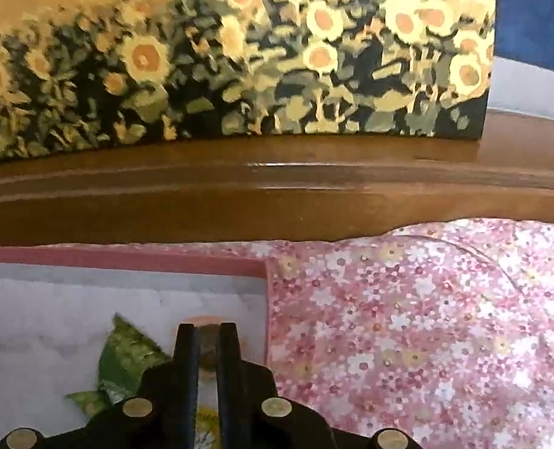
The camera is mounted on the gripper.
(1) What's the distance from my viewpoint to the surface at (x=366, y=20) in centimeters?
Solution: Approx. 18.7 cm
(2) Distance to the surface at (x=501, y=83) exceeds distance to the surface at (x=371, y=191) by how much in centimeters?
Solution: Approx. 5.4 cm
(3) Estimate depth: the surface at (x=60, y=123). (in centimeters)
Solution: Approx. 21.1 cm
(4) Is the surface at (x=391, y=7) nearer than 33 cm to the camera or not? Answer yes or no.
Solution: Yes
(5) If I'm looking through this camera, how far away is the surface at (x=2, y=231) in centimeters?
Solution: Approx. 22.2 cm
